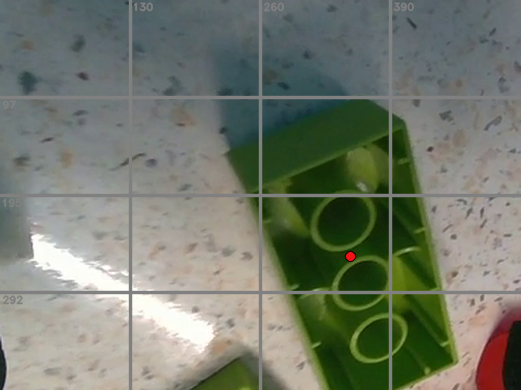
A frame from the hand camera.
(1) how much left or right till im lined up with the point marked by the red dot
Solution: 0.8in right
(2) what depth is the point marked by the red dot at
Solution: 4.2in
